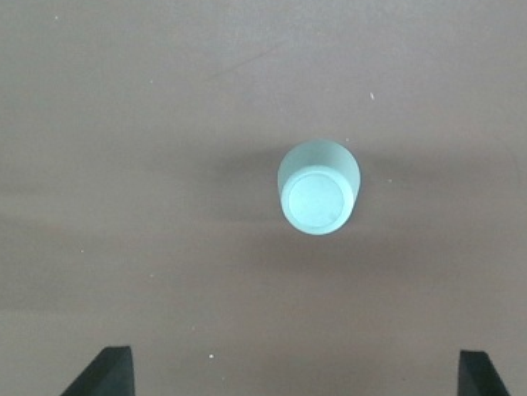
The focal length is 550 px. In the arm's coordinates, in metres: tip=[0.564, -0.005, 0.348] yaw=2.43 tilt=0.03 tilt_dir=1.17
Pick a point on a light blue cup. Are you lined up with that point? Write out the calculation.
Light blue cup: at (316, 174)
Going straight down, the gripper lands at: (317, 189)
Gap right in the picture ≈ 0.000 m
Gap up in the picture ≈ 0.013 m
Picture right, in the arm's axes = (cos(yaw), sin(yaw)) = (cos(2.43), sin(2.43)) = (-0.757, 0.653)
Picture up, in the arm's axes = (-sin(yaw), cos(yaw)) = (-0.653, -0.757)
Move = gap right × picture right + gap up × picture up = 0.000 × (-0.757, 0.653) + 0.013 × (-0.653, -0.757) = (-0.008, -0.010) m
Goal = tip + move = (0.564, -0.005) + (-0.008, -0.010) = (0.556, -0.015) m
Length of the move = √((-0.008)² + (-0.010)²) = 0.013 m
Lined up (within 0.02 m)? 0.013 < 0.02, so yes
